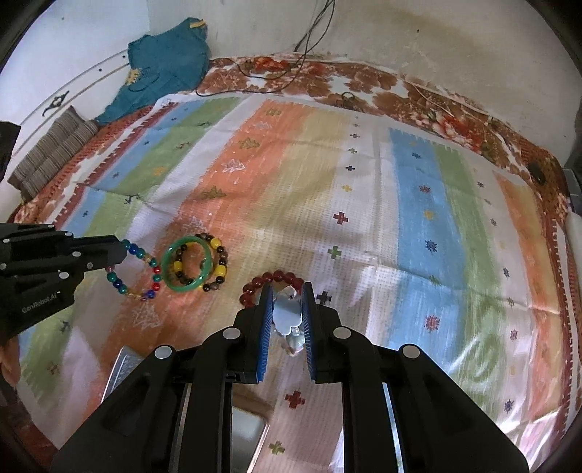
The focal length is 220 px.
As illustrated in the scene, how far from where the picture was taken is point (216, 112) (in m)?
0.467

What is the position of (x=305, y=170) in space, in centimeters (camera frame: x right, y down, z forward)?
(2.4, -10.9, 35.0)

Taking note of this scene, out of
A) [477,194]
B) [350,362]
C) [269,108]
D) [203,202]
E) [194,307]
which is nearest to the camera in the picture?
[350,362]

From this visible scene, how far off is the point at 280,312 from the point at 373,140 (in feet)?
1.394

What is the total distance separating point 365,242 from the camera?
273 millimetres

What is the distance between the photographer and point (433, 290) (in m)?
0.236

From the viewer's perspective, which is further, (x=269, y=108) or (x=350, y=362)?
(x=269, y=108)

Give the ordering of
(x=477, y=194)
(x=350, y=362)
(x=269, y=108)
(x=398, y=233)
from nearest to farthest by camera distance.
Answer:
(x=350, y=362) < (x=398, y=233) < (x=477, y=194) < (x=269, y=108)

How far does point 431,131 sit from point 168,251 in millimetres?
674

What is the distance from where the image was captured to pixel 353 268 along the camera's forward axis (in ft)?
0.827

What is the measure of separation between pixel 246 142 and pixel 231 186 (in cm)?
11.8

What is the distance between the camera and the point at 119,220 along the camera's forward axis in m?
0.287

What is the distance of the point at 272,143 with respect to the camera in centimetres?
39.2

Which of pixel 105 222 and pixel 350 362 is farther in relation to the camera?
pixel 105 222

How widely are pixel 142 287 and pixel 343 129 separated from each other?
467mm

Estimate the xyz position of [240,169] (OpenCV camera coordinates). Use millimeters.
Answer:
(-83, -113, 351)

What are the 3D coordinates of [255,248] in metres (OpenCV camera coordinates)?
(-0.043, 0.013, 0.272)

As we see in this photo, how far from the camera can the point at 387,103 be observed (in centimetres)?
52.2

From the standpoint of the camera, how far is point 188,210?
304mm

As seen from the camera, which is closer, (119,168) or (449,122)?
(119,168)

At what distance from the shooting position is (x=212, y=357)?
0.064 m

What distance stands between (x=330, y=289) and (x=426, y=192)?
255mm

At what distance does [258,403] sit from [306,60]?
0.940 metres
